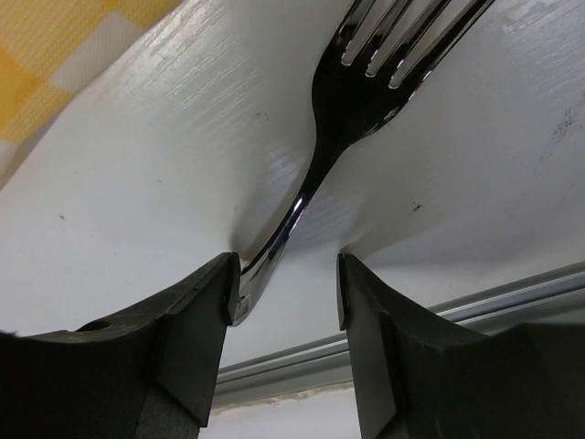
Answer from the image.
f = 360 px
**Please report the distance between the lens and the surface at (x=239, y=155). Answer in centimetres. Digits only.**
11

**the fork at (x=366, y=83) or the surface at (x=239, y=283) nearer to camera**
fork at (x=366, y=83)

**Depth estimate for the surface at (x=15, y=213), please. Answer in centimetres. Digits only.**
14

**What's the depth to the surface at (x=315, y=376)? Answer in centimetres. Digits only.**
23

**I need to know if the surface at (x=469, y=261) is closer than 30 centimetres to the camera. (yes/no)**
Yes.

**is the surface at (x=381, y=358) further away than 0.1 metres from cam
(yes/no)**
No.

